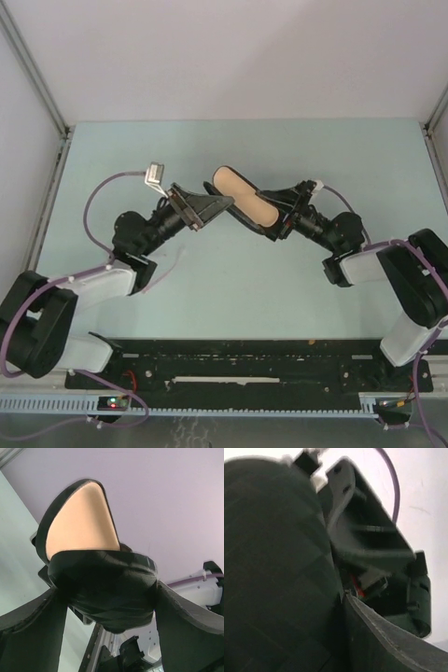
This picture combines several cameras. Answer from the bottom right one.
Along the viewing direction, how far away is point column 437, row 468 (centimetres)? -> 70.0
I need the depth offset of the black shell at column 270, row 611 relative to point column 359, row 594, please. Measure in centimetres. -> -14.0
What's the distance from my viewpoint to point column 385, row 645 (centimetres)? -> 9.3
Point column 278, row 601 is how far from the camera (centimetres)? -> 12.1
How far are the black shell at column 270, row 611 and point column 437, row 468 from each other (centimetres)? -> 65.6
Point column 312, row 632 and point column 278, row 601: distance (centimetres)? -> 1.7
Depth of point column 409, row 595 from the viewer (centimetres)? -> 36.2
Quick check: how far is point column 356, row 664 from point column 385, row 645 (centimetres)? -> 3.7
